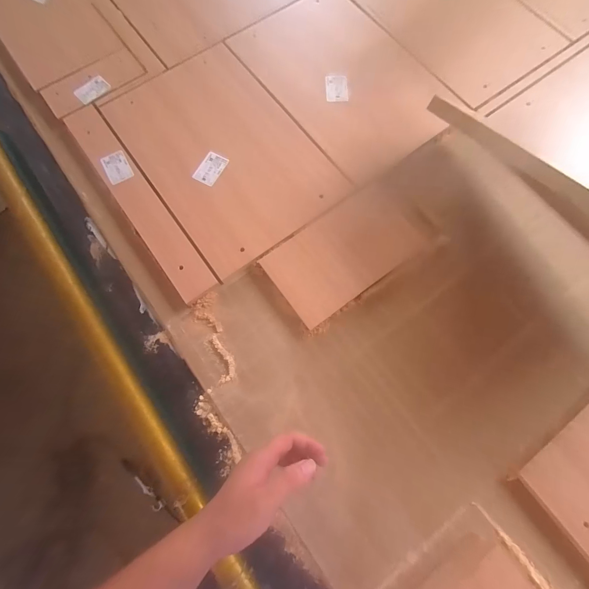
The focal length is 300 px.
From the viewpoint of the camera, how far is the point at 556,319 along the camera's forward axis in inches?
18.27

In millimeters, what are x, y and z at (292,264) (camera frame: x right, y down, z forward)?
(-2, -47, 474)

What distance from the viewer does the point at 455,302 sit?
0.464 metres

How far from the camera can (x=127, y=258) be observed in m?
0.490

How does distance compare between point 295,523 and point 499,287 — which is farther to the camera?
point 499,287

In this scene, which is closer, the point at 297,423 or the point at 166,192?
the point at 297,423

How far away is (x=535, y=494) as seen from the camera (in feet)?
1.283

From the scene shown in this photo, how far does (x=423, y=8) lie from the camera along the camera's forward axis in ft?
1.995

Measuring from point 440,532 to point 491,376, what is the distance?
0.224m

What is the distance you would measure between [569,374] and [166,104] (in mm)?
814

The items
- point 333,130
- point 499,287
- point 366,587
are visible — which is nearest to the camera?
point 366,587

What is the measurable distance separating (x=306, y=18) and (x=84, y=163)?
0.523 metres

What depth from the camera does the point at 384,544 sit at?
38.4 cm

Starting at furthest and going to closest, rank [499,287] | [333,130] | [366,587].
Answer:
[333,130] > [499,287] > [366,587]

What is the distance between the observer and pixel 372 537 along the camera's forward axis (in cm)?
38.7

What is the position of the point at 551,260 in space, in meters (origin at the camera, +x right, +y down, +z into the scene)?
(0.418, -0.056, 0.482)

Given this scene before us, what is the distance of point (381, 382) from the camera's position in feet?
1.441

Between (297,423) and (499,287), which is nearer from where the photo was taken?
(297,423)

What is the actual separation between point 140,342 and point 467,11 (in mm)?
900

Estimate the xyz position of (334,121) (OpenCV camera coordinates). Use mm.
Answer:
(73, -320, 548)

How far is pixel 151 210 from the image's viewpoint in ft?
1.619

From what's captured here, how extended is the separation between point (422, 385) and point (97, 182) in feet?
2.045

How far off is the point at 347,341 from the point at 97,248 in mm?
443
